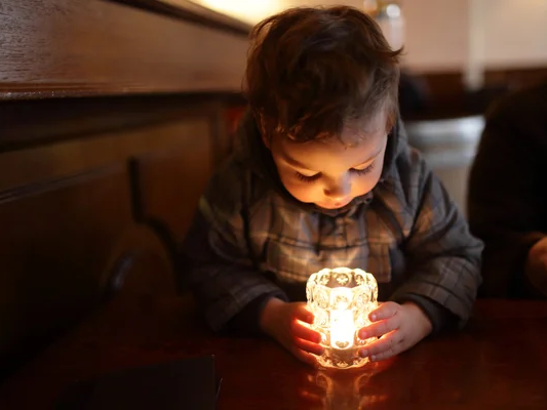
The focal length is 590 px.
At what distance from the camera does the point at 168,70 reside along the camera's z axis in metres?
1.04

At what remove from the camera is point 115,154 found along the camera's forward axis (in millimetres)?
1083

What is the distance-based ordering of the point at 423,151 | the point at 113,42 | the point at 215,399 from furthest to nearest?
the point at 423,151 > the point at 113,42 > the point at 215,399

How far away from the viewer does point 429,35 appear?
3033mm

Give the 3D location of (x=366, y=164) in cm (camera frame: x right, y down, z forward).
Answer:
(10, -4, 65)

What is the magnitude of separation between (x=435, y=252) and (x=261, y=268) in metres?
0.23

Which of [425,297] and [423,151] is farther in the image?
[423,151]

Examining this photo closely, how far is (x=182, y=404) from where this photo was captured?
573mm

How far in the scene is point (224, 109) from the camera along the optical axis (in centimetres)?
177

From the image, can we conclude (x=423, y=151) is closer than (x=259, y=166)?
No

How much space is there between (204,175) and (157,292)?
43cm

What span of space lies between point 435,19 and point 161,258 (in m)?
2.29

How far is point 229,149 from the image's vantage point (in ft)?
5.84

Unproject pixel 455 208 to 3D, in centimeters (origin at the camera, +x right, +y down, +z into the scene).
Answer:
(24, 0, 78)

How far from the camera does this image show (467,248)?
2.52 ft

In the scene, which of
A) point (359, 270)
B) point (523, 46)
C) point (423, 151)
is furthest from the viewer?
point (523, 46)

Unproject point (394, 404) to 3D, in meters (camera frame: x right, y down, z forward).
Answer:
(0.12, 0.19, 0.56)

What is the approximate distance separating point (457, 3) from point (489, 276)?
2425 mm

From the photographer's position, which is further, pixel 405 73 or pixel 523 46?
pixel 523 46

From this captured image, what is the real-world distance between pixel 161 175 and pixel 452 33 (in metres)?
2.25

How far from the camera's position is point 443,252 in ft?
2.50

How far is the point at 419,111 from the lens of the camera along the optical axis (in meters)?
2.34

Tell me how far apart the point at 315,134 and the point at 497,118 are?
0.53m
